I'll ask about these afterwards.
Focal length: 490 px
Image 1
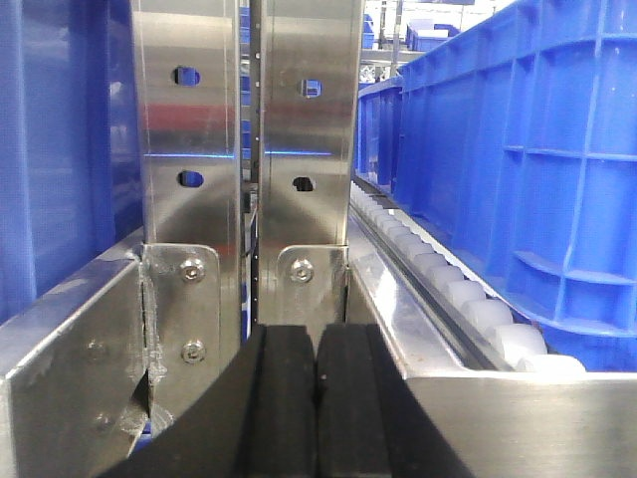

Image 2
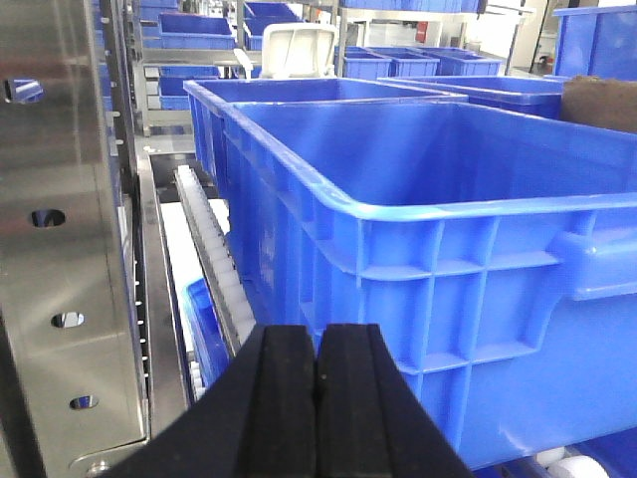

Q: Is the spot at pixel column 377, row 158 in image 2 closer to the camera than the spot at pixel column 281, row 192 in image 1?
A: nope
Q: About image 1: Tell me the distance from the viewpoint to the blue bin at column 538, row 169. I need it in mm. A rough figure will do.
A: about 249 mm
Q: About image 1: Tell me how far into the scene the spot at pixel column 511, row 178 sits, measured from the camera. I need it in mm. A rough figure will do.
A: about 275 mm
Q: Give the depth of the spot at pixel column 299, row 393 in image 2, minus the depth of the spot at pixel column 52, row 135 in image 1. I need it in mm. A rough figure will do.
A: -146 mm
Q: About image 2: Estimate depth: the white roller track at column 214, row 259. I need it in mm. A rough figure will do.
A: about 599 mm
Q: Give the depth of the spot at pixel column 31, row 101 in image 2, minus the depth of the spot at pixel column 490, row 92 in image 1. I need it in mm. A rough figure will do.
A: -132 mm
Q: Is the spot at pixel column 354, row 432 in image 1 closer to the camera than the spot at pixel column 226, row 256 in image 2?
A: yep
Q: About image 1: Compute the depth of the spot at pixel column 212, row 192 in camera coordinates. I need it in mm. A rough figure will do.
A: about 242 mm
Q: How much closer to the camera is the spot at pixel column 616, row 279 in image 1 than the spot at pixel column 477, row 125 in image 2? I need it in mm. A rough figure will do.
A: 384 mm
